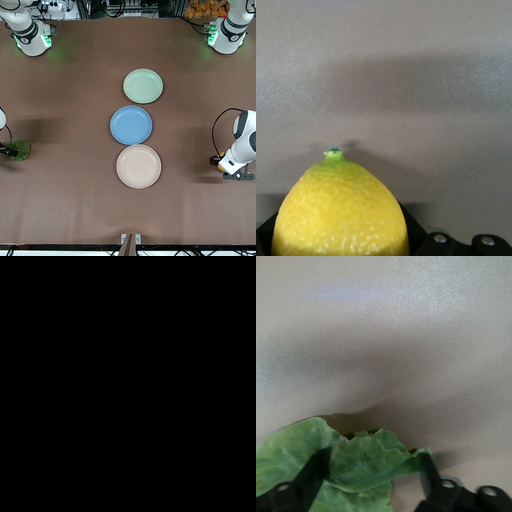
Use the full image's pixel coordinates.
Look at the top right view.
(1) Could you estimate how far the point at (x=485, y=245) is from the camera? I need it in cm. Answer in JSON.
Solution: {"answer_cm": 11.1}
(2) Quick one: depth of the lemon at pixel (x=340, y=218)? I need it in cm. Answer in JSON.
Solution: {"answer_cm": 9.7}
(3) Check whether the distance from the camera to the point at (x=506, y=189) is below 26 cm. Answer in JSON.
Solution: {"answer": true}
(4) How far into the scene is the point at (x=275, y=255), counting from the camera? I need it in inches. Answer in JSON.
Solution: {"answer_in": 3.9}
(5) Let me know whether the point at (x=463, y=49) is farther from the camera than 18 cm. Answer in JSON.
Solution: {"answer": false}
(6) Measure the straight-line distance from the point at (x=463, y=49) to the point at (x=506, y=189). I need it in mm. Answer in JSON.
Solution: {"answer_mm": 82}
